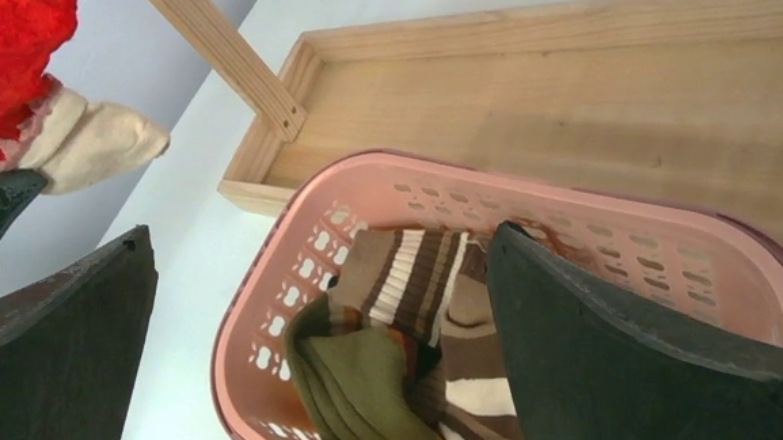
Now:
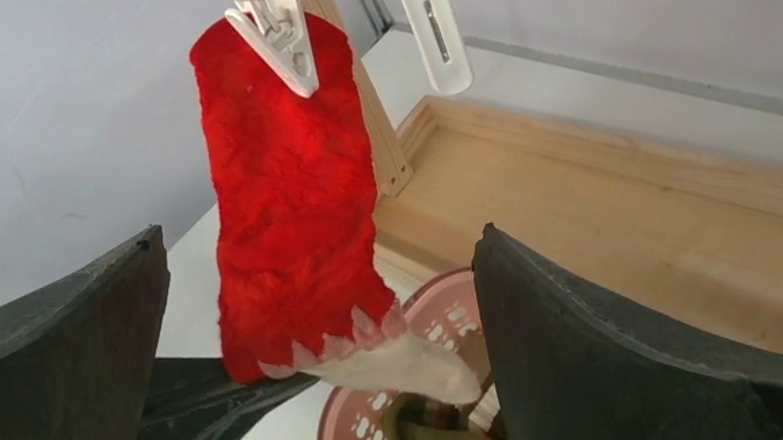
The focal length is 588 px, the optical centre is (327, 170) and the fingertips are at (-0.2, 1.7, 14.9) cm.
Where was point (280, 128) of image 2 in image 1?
out of view
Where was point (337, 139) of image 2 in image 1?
out of view
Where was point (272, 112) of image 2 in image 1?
out of view
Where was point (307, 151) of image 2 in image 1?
out of view
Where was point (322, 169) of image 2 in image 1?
[33, 14]
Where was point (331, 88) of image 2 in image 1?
out of view
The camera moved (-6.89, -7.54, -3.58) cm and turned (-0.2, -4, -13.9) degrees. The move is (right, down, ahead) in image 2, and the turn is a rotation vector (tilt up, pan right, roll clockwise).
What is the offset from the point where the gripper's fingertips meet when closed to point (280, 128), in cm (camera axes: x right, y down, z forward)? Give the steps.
Same point in image 1: out of view, so can't triangulate
Depth ≈ 26.5 cm
Right of the camera = (x − centre x) × depth / focal length = (280 − 327) × 26.5 / 588 = -2.1 cm
Down from the camera = (y − centre y) × depth / focal length = (128 − 170) × 26.5 / 588 = -1.9 cm
Offset = (right, down, depth) − fingertips = (-2.1, -1.9, 26.5) − (-0.2, 1.7, 14.9) = (-1.9, -3.6, 11.6) cm
Would closing now pinch that exact spot? no
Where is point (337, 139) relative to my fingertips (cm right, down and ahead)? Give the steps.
Same point in image 1: out of view, so can't triangulate
Depth ≈ 26.3 cm
Right of the camera = (x − centre x) × depth / focal length = (337 − 327) × 26.3 / 588 = 0.4 cm
Down from the camera = (y − centre y) × depth / focal length = (139 − 170) × 26.3 / 588 = -1.4 cm
Offset = (right, down, depth) − fingertips = (0.4, -1.4, 26.3) − (-0.2, 1.7, 14.9) = (0.6, -3.1, 11.4) cm
Would closing now pinch that exact spot? no
